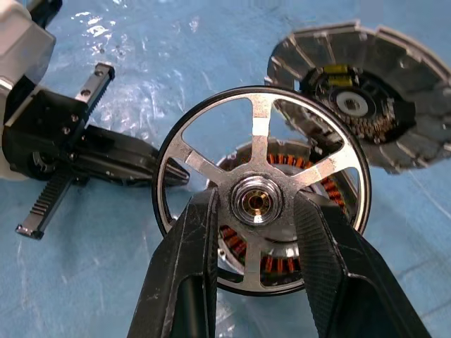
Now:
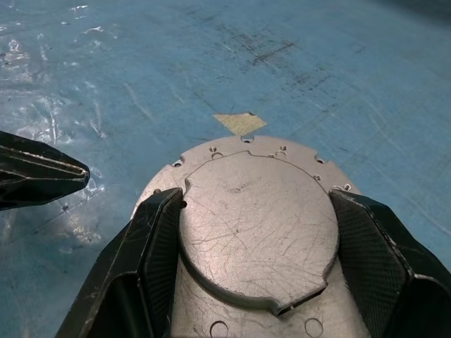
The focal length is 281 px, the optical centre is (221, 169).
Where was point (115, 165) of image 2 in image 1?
[194, 135]
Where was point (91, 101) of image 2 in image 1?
[178, 86]
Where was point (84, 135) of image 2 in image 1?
[173, 112]
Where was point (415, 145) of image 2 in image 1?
hidden
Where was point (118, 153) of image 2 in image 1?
[196, 127]
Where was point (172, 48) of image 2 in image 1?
[240, 39]
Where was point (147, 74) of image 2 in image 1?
[219, 64]
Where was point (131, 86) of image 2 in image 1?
[207, 75]
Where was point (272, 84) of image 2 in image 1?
hidden
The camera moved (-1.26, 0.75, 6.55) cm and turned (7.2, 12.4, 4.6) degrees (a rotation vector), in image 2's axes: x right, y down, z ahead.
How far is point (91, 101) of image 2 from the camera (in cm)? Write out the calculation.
Same point in image 1: (178, 86)
Lens distortion: small
Corrected for the turn = (178, 86) rotated by (-7.2, -12.4, -4.6) degrees = (109, 126)
Disparity in y = 126 − 101 = 25 px
Pixels from centre = 126 − 169 = -43 px
Depth = (focal length × move down − pixels from centre × move ahead) ÷ disparity = (281 × 0.75 − (-43) × 6.55) ÷ 25 = (210.75 − (-281.65)) ÷ 25 = 492.4 ÷ 25 = 19.7 cm
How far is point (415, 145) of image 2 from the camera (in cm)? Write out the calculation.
Same point in image 1: hidden, so can't triangulate
Estimated depth ≈ 19.0 cm
